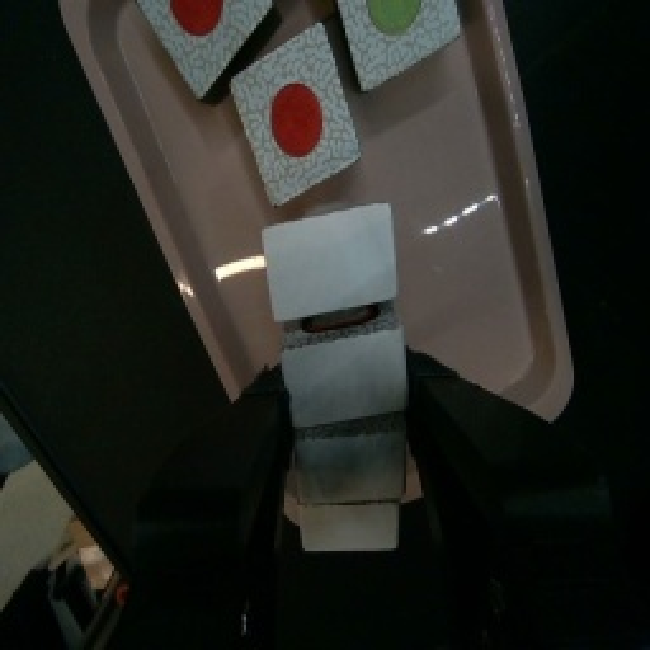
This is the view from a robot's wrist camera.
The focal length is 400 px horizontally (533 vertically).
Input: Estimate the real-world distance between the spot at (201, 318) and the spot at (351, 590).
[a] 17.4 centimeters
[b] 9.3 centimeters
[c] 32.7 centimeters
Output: a
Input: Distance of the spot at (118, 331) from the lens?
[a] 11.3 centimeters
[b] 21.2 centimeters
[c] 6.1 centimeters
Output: b
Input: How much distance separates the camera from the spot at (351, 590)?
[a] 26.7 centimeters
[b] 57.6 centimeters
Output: a
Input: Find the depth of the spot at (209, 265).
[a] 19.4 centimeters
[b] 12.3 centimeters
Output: a
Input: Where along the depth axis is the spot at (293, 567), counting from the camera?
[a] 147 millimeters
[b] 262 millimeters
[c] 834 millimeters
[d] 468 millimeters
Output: b
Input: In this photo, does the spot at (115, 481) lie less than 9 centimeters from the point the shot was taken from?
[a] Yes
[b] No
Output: b
